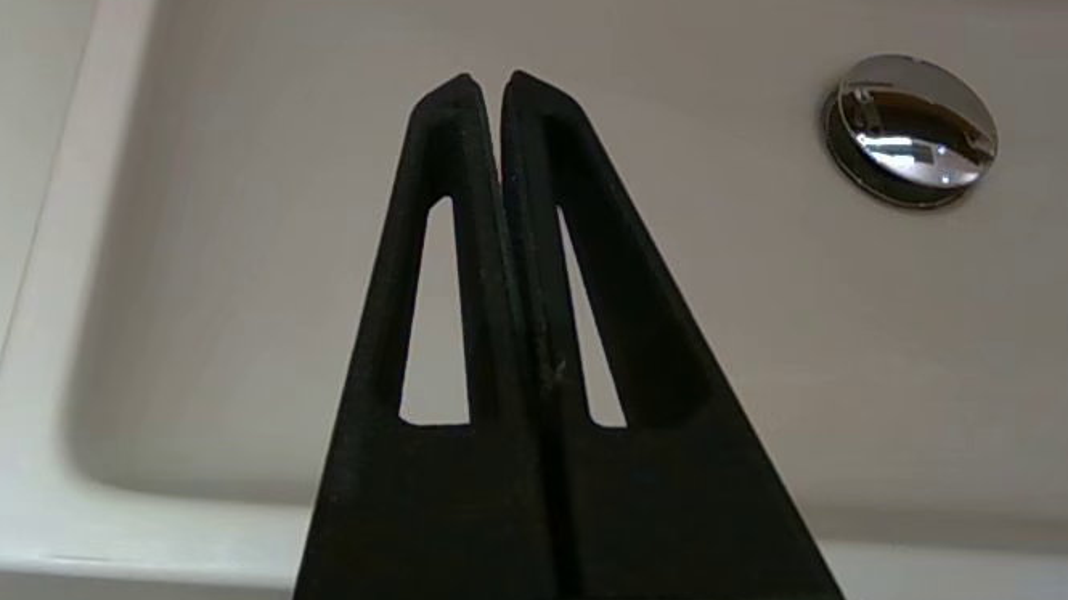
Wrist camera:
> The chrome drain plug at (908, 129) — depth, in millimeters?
It's roughly 429 millimeters from the lens.
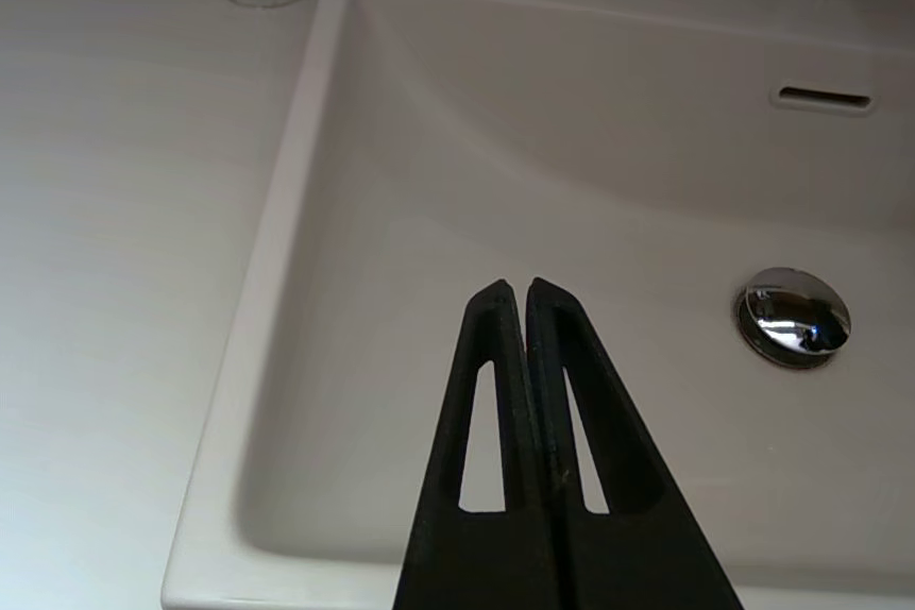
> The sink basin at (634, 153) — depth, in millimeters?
It's roughly 448 millimeters from the lens.
